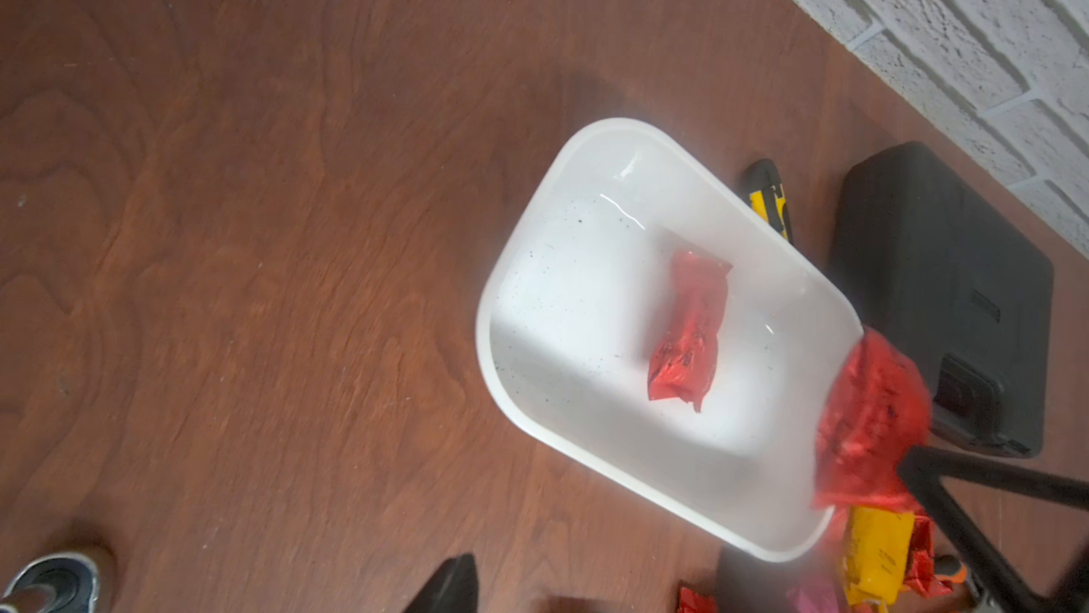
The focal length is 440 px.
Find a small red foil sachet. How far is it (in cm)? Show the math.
Pixel: (683, 364)
Endpoints: (676, 397), (705, 257)
Size in pixels = √((705 - 676)² + (397 - 257)²) = 143 px
True size ≈ 9.5 cm
Distance from the camera = focal length · true size / size in pixels = 440 · 9.5 / 143 = 29.2 cm
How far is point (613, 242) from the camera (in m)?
0.30
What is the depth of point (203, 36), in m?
0.22
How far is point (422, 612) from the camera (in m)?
0.07
